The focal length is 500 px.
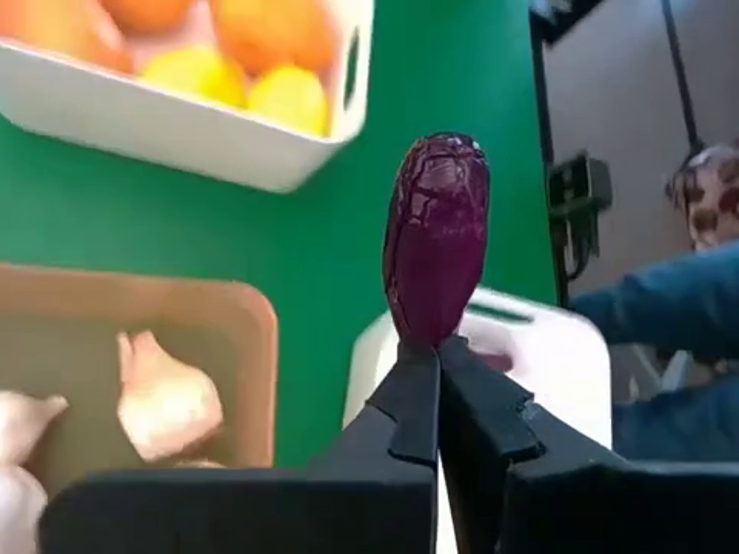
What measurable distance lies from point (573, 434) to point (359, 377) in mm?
240

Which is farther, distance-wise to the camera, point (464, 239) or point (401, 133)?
point (401, 133)

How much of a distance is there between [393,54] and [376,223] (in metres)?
0.152

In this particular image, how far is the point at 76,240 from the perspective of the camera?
273mm

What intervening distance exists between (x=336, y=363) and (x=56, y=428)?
150 mm

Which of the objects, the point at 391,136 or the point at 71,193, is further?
the point at 391,136

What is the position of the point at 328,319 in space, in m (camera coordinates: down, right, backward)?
(0.027, -0.026, -0.321)

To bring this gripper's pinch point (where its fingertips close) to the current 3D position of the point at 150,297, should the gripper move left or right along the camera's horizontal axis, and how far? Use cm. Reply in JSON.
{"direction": "left", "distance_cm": 11.9}

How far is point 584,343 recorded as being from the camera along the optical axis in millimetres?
289

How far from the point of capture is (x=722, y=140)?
85.93 inches

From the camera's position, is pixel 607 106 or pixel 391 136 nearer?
pixel 391 136

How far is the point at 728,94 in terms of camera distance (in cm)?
231.7

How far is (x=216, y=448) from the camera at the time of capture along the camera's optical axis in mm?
256

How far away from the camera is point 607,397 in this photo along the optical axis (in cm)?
28.5

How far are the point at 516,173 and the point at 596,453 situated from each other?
0.396 meters

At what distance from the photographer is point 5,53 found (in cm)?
21.2

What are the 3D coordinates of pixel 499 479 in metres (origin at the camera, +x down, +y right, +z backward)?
(0.025, 0.016, -0.060)

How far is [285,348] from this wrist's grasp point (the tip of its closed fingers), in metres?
0.206

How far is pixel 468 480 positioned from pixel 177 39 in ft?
1.079

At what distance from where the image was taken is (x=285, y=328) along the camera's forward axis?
307mm

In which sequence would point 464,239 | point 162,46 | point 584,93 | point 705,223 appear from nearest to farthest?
point 464,239, point 162,46, point 705,223, point 584,93

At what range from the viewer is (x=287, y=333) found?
30.7 cm

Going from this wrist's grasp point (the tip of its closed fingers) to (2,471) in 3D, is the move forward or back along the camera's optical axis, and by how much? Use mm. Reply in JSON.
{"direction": "forward", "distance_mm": 89}

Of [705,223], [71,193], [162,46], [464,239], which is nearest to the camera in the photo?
[464,239]

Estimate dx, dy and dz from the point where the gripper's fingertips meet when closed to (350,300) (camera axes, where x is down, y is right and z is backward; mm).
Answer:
(-4, -26, -221)

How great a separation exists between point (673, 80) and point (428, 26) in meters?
2.278

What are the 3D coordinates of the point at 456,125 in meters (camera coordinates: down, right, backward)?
(-0.126, 0.072, -0.413)
